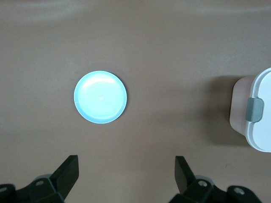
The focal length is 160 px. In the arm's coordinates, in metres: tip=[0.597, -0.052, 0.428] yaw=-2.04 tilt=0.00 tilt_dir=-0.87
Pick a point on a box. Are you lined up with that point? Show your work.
Box: at (260, 110)
Spot straight below the gripper: (134, 110)
Offset right in the picture ~ 0.343 m
Offset up in the picture ~ 0.013 m
Picture right, in the arm's axes = (cos(yaw), sin(yaw)) = (cos(-2.04), sin(-2.04)) = (-0.452, -0.892)
Picture up, in the arm's axes = (-sin(yaw), cos(yaw)) = (0.892, -0.452)
Move = offset right * picture right + offset up * picture up = 0.343 * (-0.452, -0.892) + 0.013 * (0.892, -0.452) = (-0.143, -0.312) m
Goal = tip + move = (0.597, -0.052) + (-0.143, -0.312) = (0.454, -0.364) m
Distance to move = sqrt((-0.143)**2 + (-0.312)**2) = 0.343 m
Lined up (within 0.02 m)? 0.343 >= 0.02, so no
